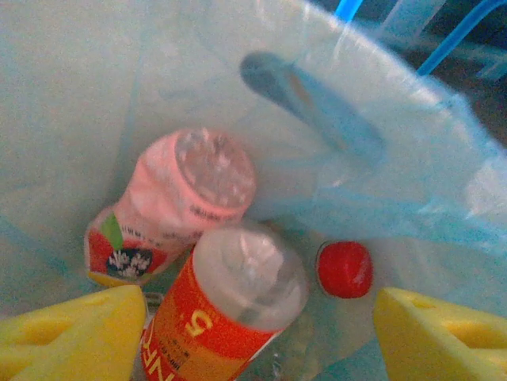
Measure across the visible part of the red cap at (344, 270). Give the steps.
Actual size ≈ 3.2 cm
Endpoints: (344, 240), (344, 298)
Size in the image = 298 - 240 = 58 px
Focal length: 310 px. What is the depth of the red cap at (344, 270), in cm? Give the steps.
Depth = focal length × actual size / size in the image = 310 × 3.2 / 58 = 17.1 cm
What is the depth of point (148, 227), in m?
0.177
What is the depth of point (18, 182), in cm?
16.6
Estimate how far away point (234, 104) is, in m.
0.176
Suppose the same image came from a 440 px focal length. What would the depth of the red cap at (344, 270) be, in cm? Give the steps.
Depth = focal length × actual size / size in the image = 440 × 3.2 / 58 = 24.3 cm
